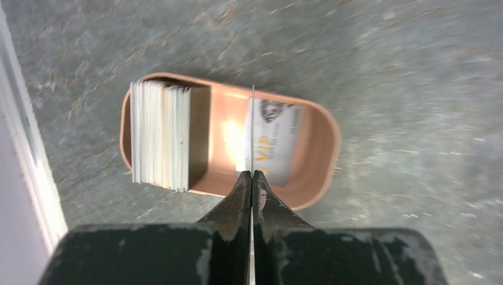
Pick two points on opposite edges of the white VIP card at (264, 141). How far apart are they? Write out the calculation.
Real size ~ 5.1 cm
Edge pixels: (244, 137), (294, 147)
Size in the image = sqrt((294 - 244)**2 + (147 - 137)**2) = 51 px
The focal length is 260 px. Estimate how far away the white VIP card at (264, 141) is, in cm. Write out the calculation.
Depth = focal length * real size / size in the image = 260 * 5.1 / 51 = 26.0 cm
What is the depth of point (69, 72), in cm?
25.6
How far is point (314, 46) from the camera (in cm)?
24.2
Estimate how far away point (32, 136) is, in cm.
27.9
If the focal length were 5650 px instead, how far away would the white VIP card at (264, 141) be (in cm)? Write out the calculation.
Depth = focal length * real size / size in the image = 5650 * 5.1 / 51 = 565.0 cm
